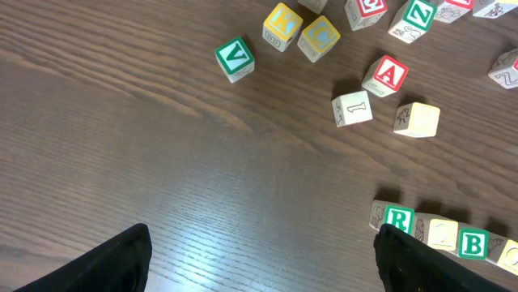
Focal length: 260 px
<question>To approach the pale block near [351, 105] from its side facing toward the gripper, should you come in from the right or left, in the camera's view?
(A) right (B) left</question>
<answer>(B) left</answer>
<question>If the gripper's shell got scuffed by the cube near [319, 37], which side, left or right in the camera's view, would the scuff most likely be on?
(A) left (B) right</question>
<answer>(B) right</answer>
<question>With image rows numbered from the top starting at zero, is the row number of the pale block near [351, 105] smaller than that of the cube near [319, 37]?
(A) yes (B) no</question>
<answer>(B) no</answer>
